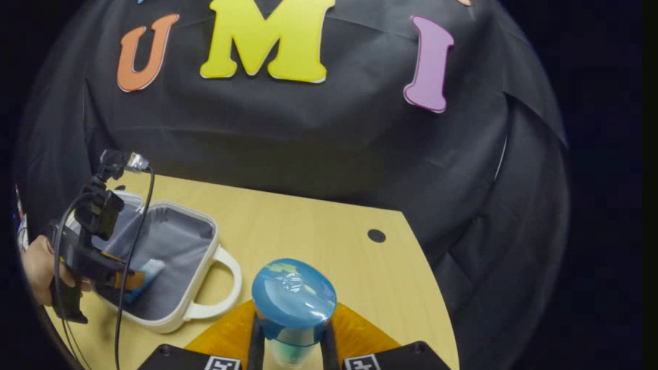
Checking: how far is pixel (401, 183) from my camera right now, in centimeters? Tell me briefly.
Answer: Estimated at 69.8 centimeters.
How far is pixel (476, 220) away from pixel (401, 183), in centimeters? Tell me briefly.
Answer: I'd say 46.6 centimeters.
I wonder if pixel (310, 53) is further away from the camera than pixel (260, 175). Answer yes or no.
Answer: No.
